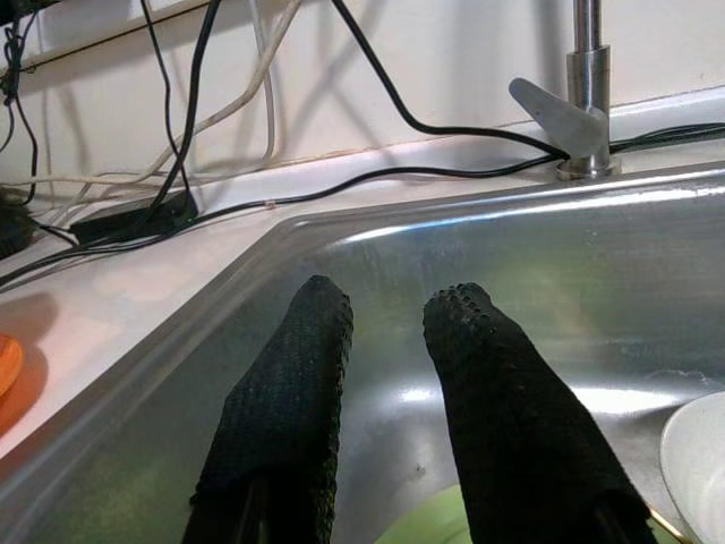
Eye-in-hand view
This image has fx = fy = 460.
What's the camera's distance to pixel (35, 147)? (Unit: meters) 0.579
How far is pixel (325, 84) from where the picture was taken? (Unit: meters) 0.441
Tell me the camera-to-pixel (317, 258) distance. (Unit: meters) 0.355
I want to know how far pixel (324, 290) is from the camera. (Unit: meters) 0.092
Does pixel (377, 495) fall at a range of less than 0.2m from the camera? No.
